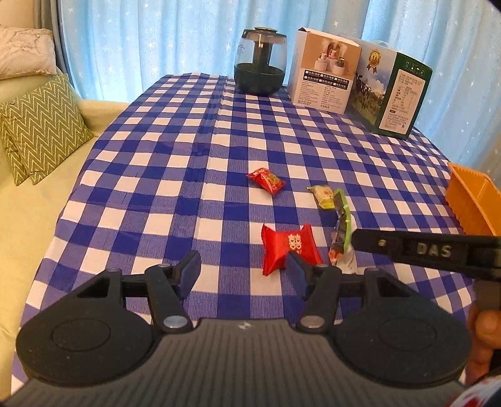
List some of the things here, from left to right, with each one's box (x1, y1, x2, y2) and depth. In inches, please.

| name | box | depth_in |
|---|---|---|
| black transparent humidifier | [234, 27, 287, 96] | 19.8 |
| red snack packet | [246, 168, 285, 195] | 11.1 |
| red snack packet | [261, 224, 323, 276] | 7.9 |
| brown white cardboard box | [288, 28, 362, 114] | 17.4 |
| yellow wrapped candy | [307, 185, 335, 209] | 11.1 |
| green cardboard box | [347, 38, 432, 139] | 15.7 |

